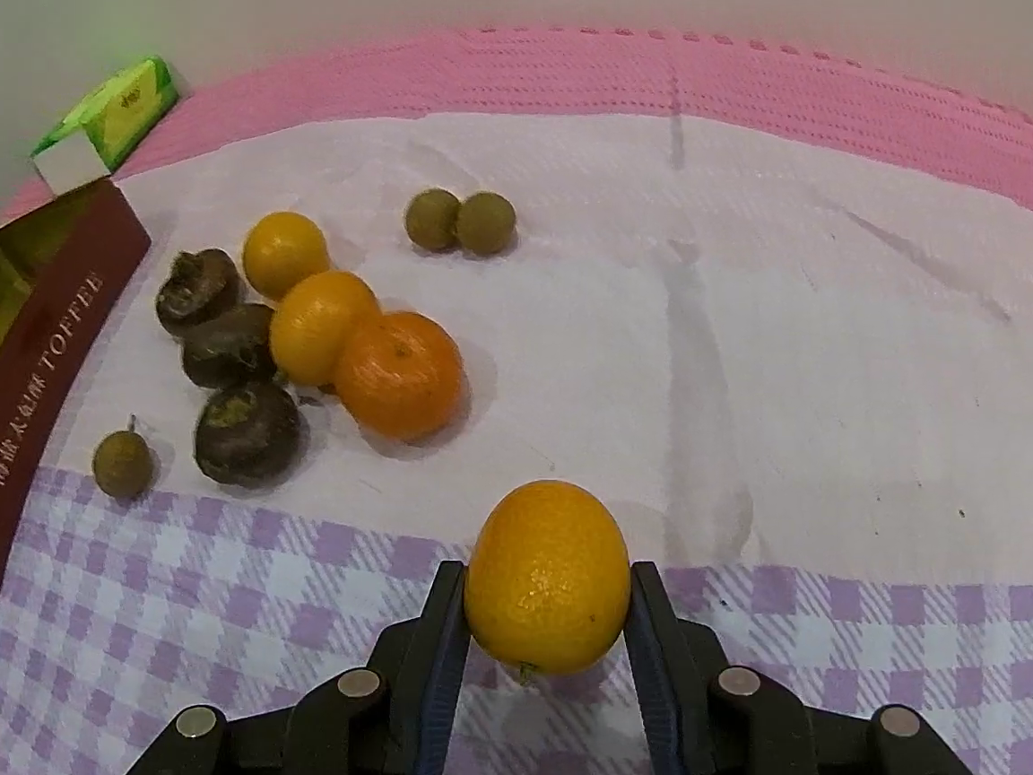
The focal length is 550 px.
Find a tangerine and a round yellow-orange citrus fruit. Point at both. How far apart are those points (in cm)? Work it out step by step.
Tangerine: pixel (402, 372), depth ≈ 15.1 cm
Round yellow-orange citrus fruit: pixel (546, 582), depth ≈ 10.2 cm
Offset in the image plane ≈ 6.1 cm
Depth offset = 15.1 - 10.2 = 4.9 cm
Total distance = √(offset in the image plane² + depth offset²) = √(6.1² + 4.9²) = 7.8 cm
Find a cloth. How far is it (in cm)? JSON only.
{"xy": [919, 429], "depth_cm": 15.9}
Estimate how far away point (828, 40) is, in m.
0.303
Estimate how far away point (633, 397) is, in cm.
17.3
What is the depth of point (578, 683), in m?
0.132
